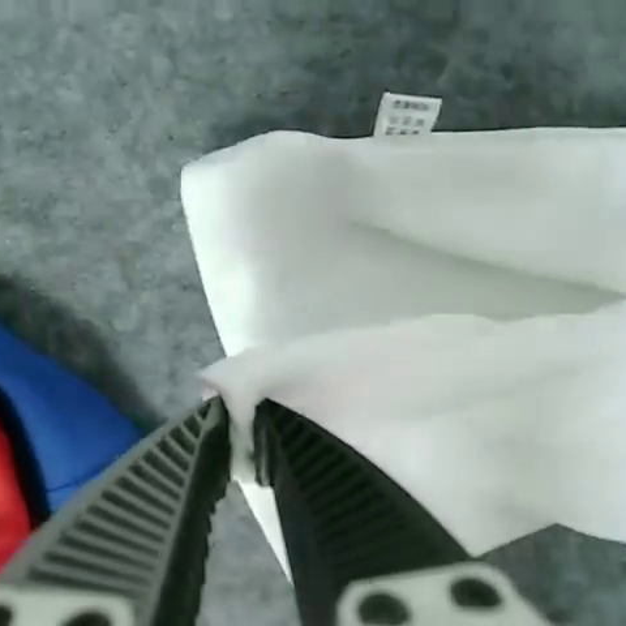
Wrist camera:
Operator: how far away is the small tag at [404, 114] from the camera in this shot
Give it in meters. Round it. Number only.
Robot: 0.16
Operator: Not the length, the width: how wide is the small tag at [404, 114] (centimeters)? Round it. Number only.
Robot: 1
